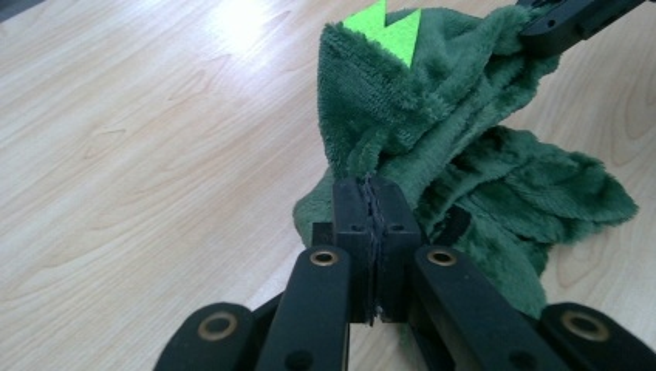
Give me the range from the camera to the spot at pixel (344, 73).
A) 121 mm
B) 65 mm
A
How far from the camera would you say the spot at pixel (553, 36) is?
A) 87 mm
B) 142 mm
B
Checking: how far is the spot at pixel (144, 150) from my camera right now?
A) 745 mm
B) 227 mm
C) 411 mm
B
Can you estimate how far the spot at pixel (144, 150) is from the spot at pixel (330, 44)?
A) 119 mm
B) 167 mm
B
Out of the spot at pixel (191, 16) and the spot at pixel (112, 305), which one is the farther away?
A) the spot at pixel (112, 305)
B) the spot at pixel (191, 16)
B
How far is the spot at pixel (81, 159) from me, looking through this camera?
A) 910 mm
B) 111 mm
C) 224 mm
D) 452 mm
C
